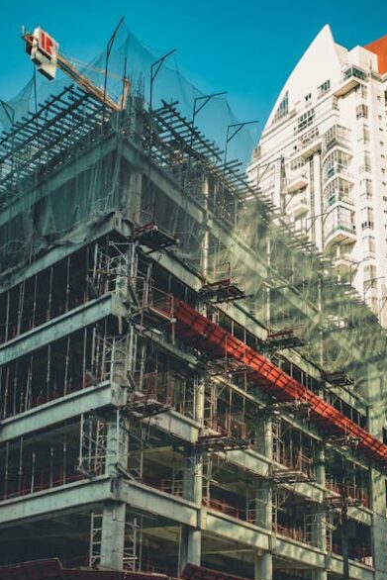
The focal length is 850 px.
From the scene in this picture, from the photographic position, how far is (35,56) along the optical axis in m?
65.7

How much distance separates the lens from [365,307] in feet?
229

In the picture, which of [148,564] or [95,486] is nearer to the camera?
[95,486]

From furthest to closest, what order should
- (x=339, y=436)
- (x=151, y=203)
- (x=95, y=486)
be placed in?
(x=339, y=436) > (x=151, y=203) > (x=95, y=486)

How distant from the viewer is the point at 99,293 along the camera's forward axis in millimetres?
44329

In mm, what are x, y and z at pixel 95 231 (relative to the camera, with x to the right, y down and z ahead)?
(-5086, -3052, 44212)

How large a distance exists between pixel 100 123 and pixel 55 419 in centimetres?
1599

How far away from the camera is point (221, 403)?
175 feet

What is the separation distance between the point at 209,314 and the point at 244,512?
15931mm

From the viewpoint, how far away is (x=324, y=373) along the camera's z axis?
62.5m

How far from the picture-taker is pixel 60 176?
157 feet

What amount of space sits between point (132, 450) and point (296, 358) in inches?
837

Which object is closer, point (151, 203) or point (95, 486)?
point (95, 486)

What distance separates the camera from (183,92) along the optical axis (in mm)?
47244

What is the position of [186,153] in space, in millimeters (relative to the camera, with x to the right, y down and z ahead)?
(-387, -7751, 48585)

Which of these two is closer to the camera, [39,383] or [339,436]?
[39,383]

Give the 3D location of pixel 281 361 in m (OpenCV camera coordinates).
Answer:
(6.17, 5.02, 58.92)

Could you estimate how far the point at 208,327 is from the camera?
150ft

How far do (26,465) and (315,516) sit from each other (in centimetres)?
2055

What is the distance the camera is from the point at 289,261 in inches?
2323

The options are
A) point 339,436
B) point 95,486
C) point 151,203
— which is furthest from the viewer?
point 339,436

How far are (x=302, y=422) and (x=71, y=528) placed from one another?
19.8 m

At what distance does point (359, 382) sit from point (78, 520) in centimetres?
3051
